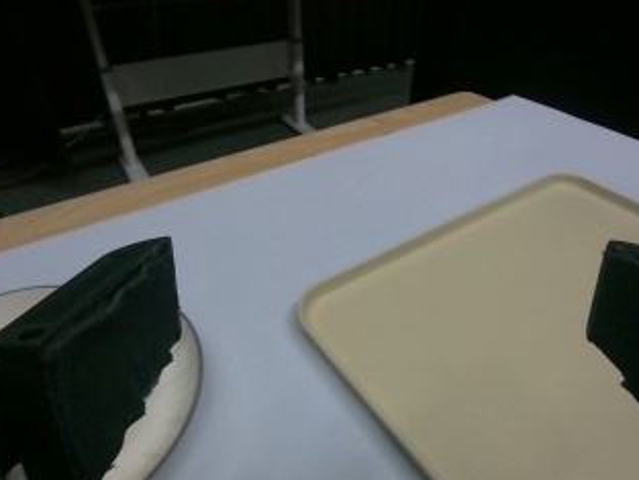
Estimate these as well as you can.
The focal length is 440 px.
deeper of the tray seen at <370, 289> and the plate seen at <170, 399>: The tray
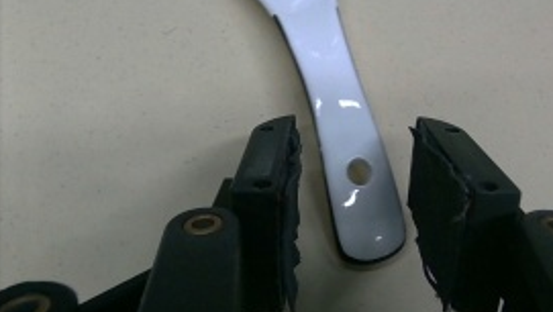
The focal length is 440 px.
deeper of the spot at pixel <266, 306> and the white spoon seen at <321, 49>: The white spoon seen at <321, 49>
